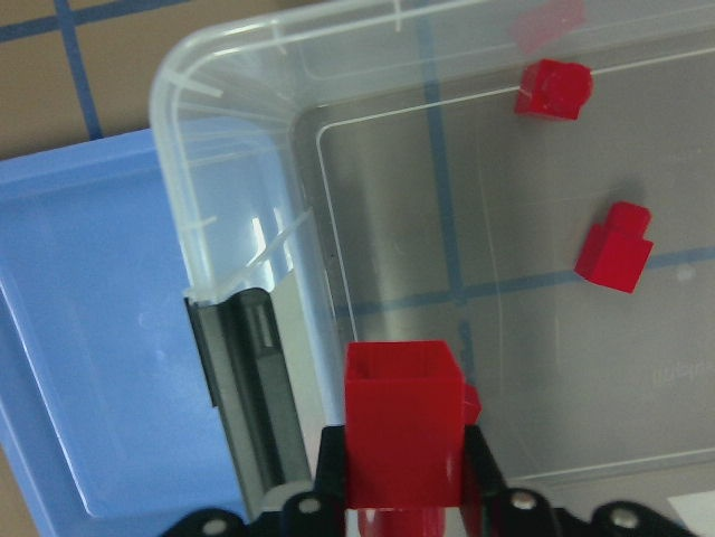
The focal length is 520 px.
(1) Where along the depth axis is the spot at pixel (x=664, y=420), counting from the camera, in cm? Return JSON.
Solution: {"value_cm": 40.4}
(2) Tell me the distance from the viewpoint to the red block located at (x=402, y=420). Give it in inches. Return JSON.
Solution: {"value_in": 5.4}
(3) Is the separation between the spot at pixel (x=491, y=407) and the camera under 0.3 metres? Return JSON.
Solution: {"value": false}
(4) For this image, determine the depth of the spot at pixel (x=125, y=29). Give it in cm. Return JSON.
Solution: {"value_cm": 34.4}
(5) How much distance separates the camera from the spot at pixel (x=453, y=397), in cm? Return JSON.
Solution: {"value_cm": 13.6}
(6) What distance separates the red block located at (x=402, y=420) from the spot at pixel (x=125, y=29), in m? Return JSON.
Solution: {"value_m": 0.333}
